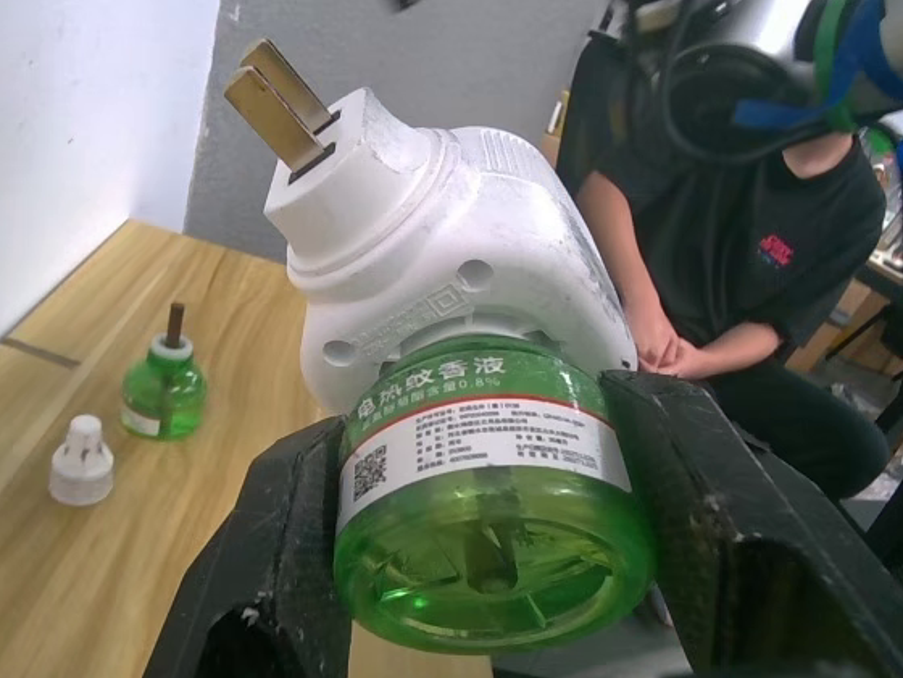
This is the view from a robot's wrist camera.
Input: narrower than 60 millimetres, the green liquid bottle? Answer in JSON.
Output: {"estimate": true}
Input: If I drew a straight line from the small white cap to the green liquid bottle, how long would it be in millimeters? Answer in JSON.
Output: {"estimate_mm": 253}
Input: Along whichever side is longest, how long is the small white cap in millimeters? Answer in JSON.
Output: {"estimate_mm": 41}
